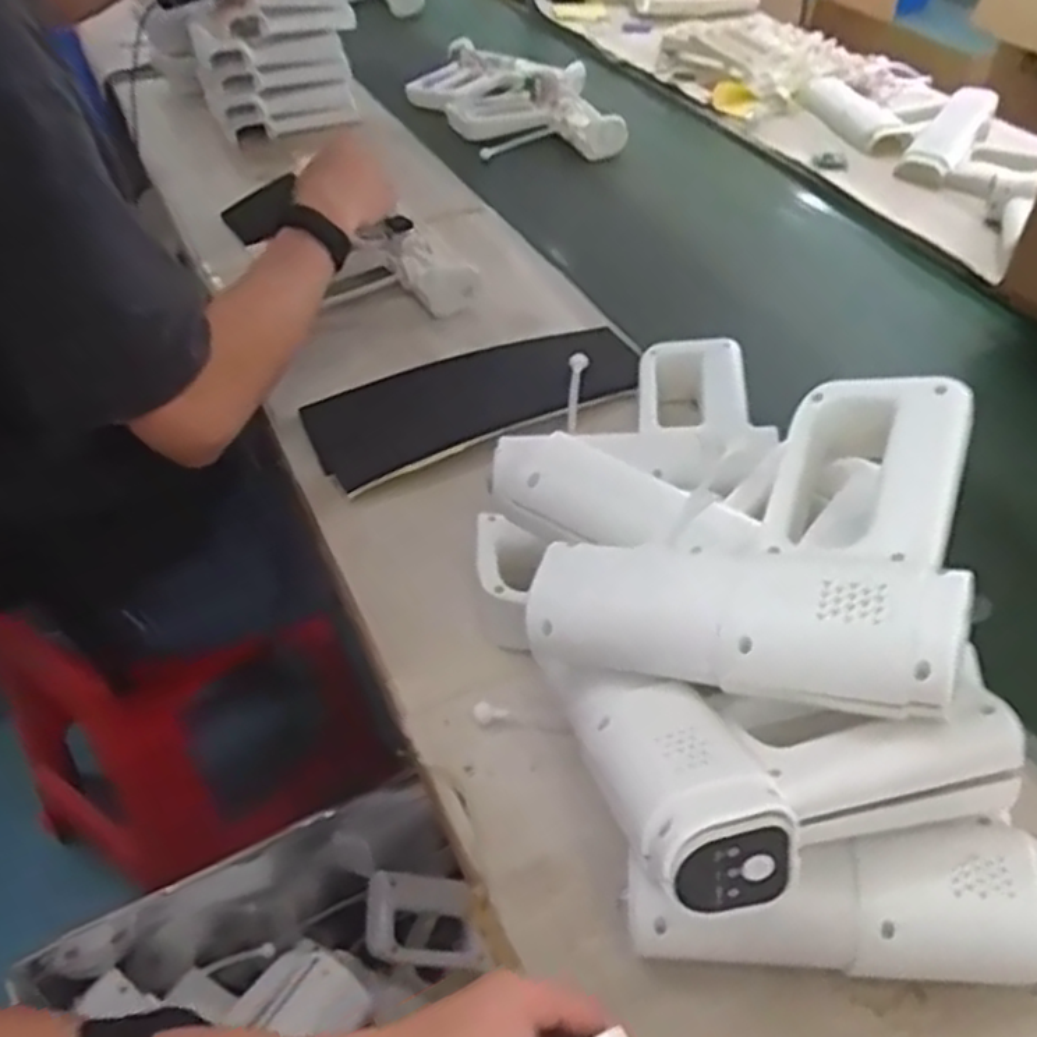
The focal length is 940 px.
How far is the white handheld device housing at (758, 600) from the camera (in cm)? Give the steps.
Edge pixels: (530, 586), (974, 586)
Actual size ≈ 23.6 cm
Size in pixels = 974 - 530 = 444 px
Distance = focal length × actual size / size in pixels = 940 × 23.6 / 444 = 50.0 cm
